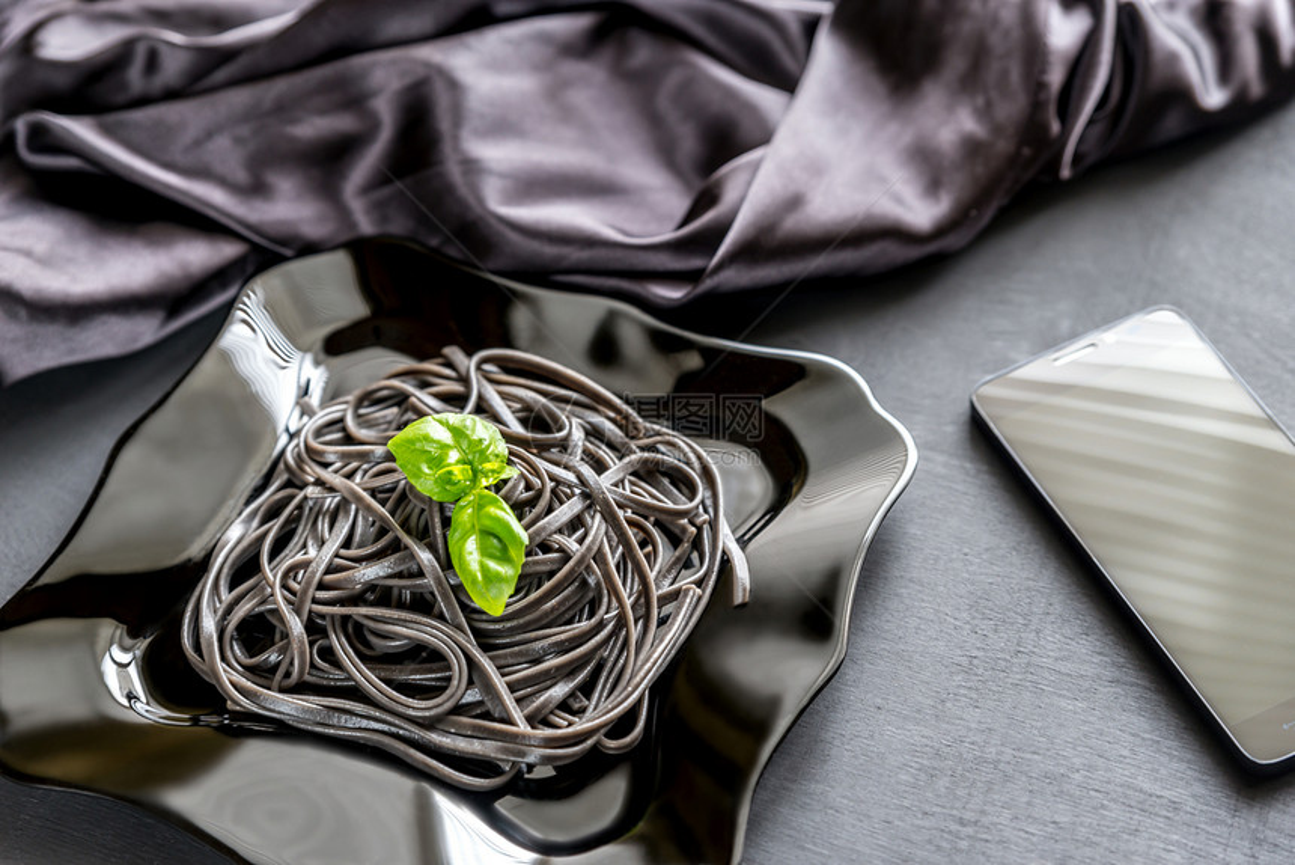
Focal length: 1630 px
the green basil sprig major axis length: 6.0 cm
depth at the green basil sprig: 46.3 cm
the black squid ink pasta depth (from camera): 49.0 cm
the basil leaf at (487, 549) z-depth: 46.0 cm
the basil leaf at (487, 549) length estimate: 3.6 cm
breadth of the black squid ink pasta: 16.6 cm
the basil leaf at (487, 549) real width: 2.2 cm
